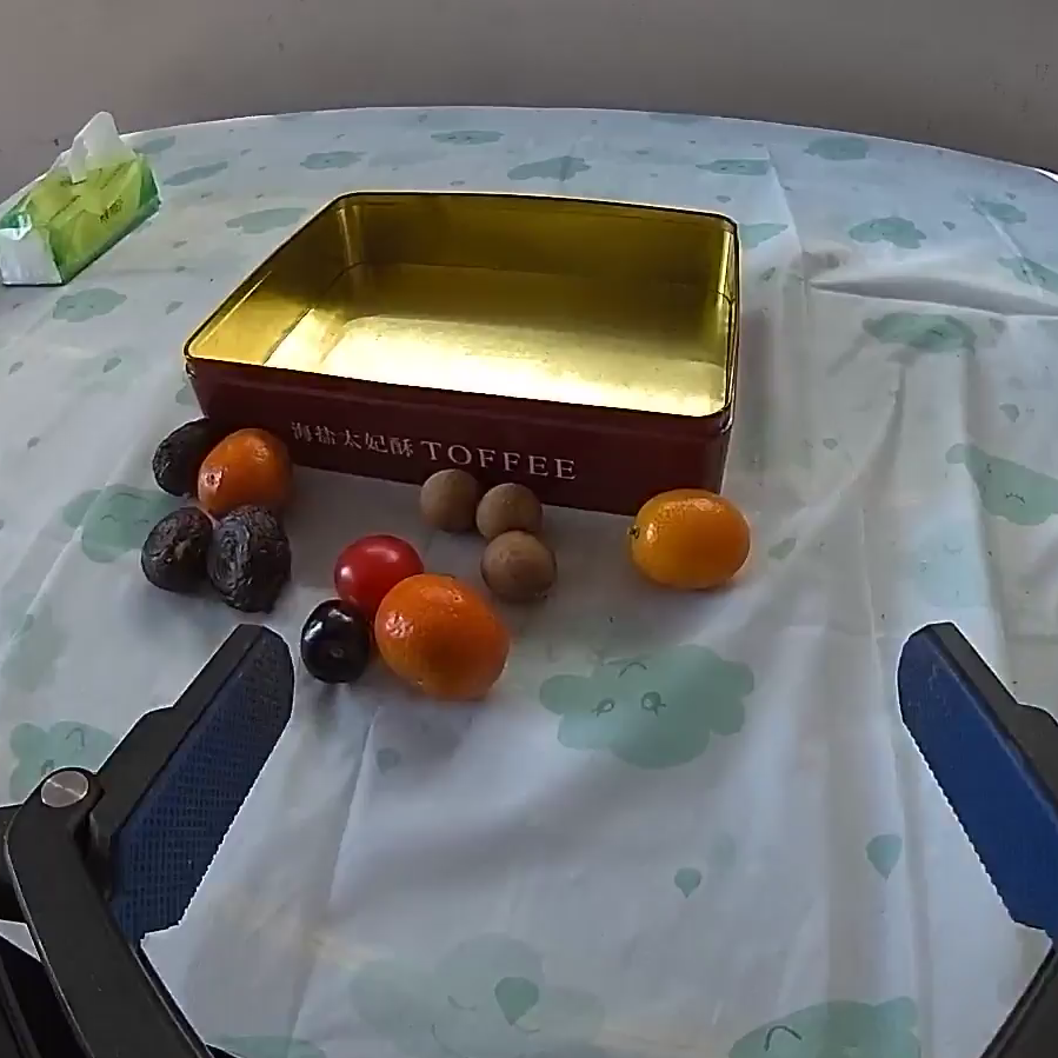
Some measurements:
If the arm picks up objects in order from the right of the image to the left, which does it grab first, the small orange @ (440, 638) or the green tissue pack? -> the small orange
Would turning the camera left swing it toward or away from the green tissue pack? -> toward
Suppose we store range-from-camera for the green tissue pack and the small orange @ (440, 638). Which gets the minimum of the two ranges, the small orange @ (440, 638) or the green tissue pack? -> the small orange
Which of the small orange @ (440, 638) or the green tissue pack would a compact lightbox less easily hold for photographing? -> the green tissue pack
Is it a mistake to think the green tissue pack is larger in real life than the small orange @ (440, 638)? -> no
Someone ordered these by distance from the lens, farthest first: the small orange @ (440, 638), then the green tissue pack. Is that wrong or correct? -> wrong
